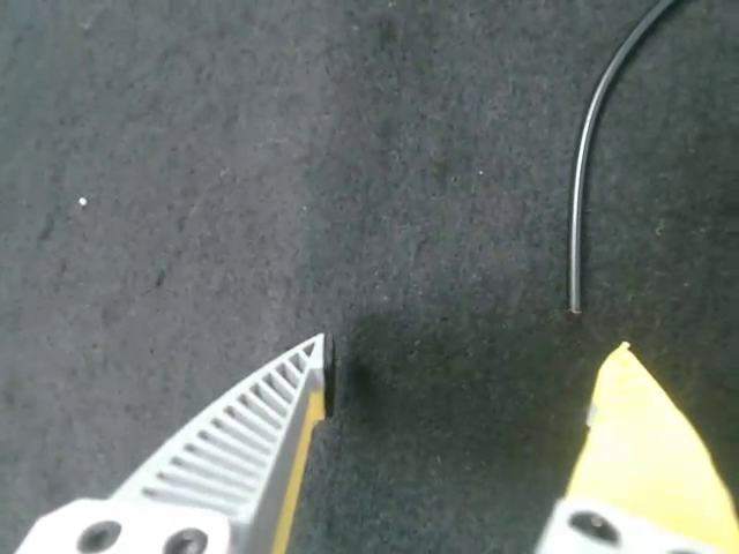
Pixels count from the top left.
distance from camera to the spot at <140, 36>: 6.0 in
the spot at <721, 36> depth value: 5.1 in
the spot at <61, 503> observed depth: 6.2 in
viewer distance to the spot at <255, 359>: 5.8 in
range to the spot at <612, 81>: 5.2 in
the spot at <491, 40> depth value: 5.4 in
